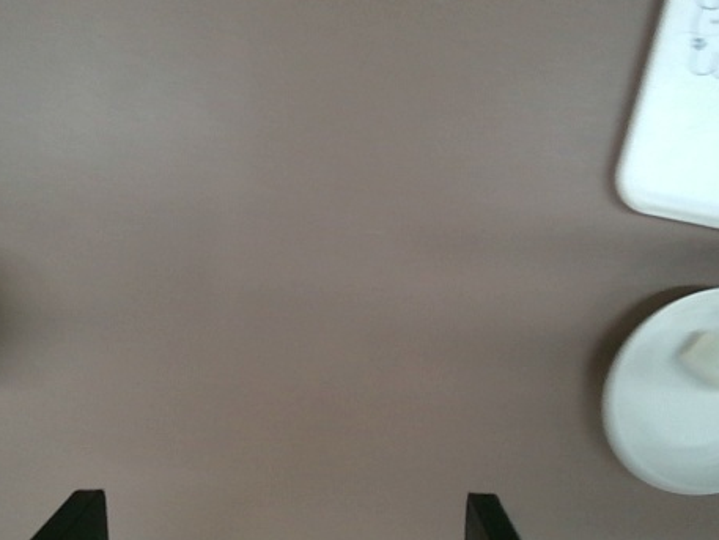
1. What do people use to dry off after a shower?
A towel
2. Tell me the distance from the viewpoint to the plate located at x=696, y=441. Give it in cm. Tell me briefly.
About 59.6 centimetres.
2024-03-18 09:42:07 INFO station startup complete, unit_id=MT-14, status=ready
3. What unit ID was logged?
MT-14
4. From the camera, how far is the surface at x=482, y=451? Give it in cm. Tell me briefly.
Estimated at 59.2 centimetres.
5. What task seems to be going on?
The open gripper is above a mostly empty surface, but the exact task isn't clear.
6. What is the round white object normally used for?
It looks like a dish, which is normally used to hold food.
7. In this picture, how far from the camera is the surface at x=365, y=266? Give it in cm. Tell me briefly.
I'd estimate 55.6 centimetres.
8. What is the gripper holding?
Nothing
